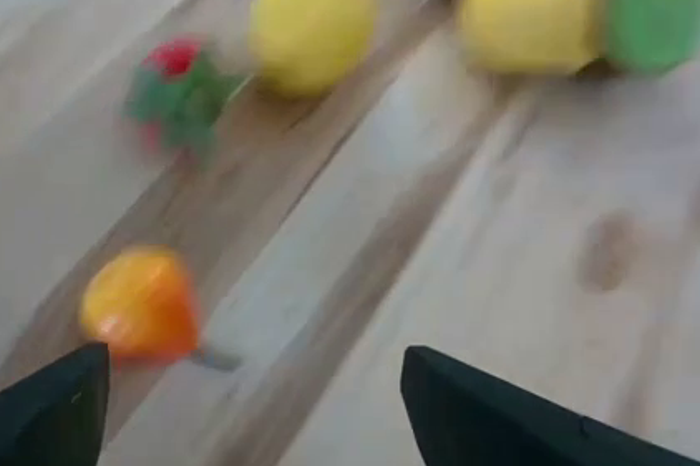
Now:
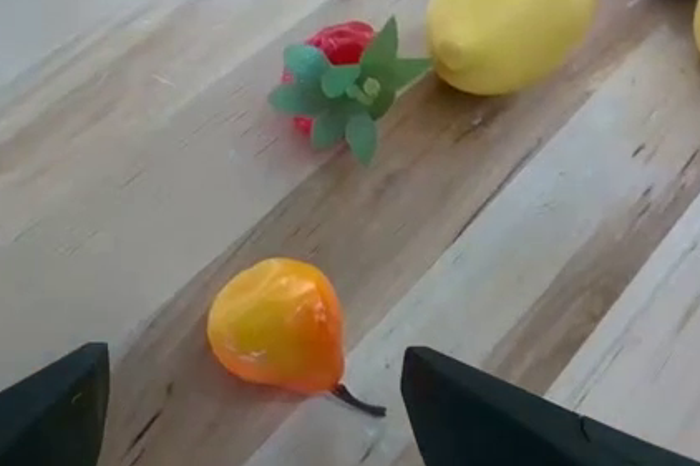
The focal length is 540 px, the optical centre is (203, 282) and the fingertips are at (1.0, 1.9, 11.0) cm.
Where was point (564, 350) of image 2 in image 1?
[375, 297]
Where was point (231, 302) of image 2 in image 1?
[100, 292]
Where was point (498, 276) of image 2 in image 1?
[325, 239]
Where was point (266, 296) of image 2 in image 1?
[129, 285]
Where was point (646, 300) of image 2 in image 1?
[437, 245]
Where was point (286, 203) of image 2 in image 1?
[143, 199]
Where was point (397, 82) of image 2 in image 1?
[223, 92]
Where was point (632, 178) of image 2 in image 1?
[424, 149]
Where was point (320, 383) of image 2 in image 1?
[185, 347]
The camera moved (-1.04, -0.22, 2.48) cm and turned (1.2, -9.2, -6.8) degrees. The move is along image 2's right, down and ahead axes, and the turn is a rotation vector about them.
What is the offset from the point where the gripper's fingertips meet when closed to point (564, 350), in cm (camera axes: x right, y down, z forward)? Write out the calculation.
Same point in image 1: (375, 297)
Lens distortion: small
With the camera's turn undone = (375, 297) rotated by (-1.2, 9.2, 6.8) degrees = (473, 337)
Shift in x = 473 - 564 = -91 px
Pixels from centre = 473 - 203 = 270 px
Depth = (focal length × move right - pixels from centre × move ahead) / shift = (540 × (-1.04) - 270 × 2.48) / (-91) = (-561.6 - 669.6) / (-91) = -1231.2 / (-91) = 13.5 cm
Right of the camera = (x - centre x) × depth / focal length = (564 - 203) × 13.5 / 540 = 9.0 cm
Down from the camera = (y - centre y) × depth / focal length = (350 - 282) × 13.5 / 540 = 1.7 cm
From the fingertips = (right, down, depth) - fingertips = (9.0, 1.7, 13.5) - (1.0, 1.9, 11.0) = (8.0, -0.2, 2.5) cm
Between the fingers? no
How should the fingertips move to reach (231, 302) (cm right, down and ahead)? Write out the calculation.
Same point in image 1: (100, 292)
Lens distortion: small
With the camera's turn undone = (100, 292) rotated by (-1.2, 9.2, 6.8) degrees = (187, 296)
Shift in x = 187 - 231 = -44 px
Pixels from centre = 187 - 203 = -16 px
Depth = (focal length × move right - pixels from centre × move ahead) / shift = (540 × (-1.04) - (-16) × 2.48) / (-44) = (-561.6 - (-39.68)) / (-44) = -521.92 / (-44) = 11.9 cm
Right of the camera = (x - centre x) × depth / focal length = (231 - 203) × 11.9 / 540 = 0.6 cm
Down from the camera = (y - centre y) × depth / focal length = (302 - 282) × 11.9 / 540 = 0.4 cm
From the fingertips = (right, down, depth) - fingertips = (0.6, 0.4, 11.9) - (1.0, 1.9, 11.0) = (-0.4, -1.5, 0.9) cm
Between the fingers? maybe
